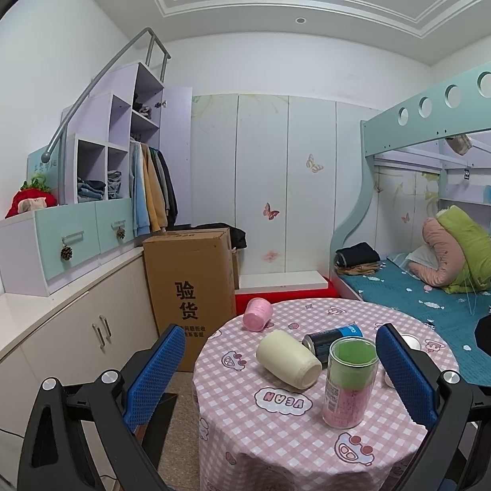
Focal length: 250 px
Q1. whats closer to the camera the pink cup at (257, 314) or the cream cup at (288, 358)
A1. The cream cup.

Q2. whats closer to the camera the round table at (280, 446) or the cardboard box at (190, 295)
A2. The round table.

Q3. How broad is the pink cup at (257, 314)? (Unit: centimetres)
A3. About 6.5 centimetres.

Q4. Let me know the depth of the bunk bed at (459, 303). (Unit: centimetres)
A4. About 119.8 centimetres.

